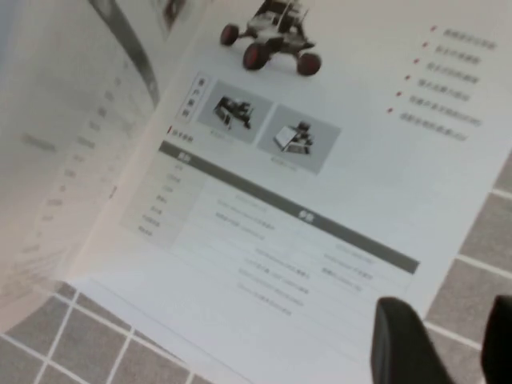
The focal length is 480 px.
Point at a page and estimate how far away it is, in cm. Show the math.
Location: (286, 198)
Endpoints: (169, 92), (460, 244)
Size in pixels = sqrt((460 - 169)**2 + (244 - 92)**2) = 328 px
Actual size ~ 19.7 cm
Depth = focal length * actual size / size in pixels = 480 * 19.7 / 328 = 28.8 cm
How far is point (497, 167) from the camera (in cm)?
25.6
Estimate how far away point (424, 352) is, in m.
0.089
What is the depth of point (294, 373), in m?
0.268
